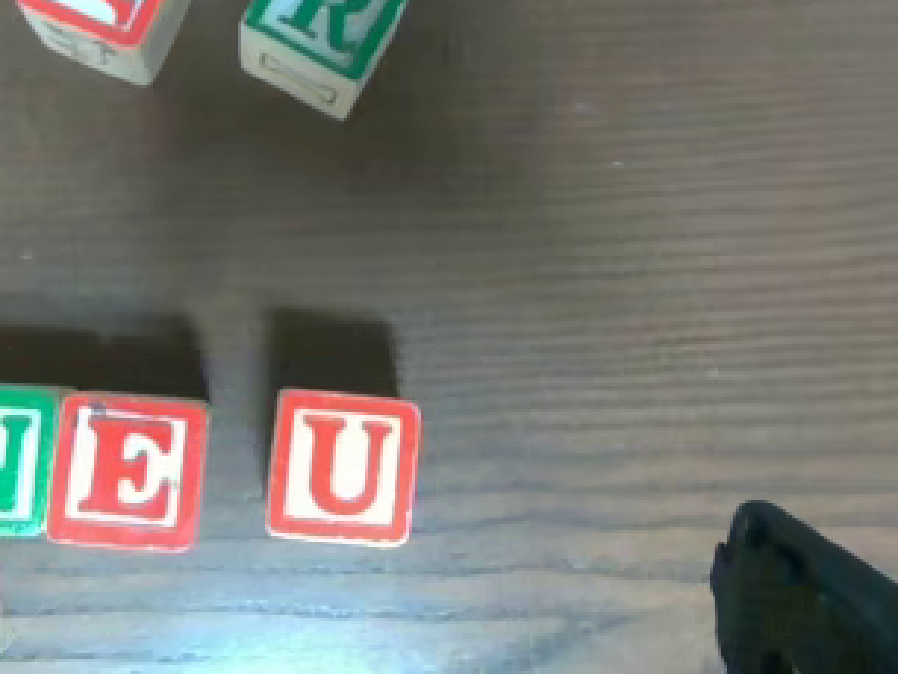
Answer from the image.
What's the camera's distance to the red-drawn cube at column 136, row 440, in inches? No need to be exact. Write numbers in words.
eight inches

Is the wooden cube at column 345, row 454 small enough across to fit a 0.7 inches opening? Return a boolean.
false

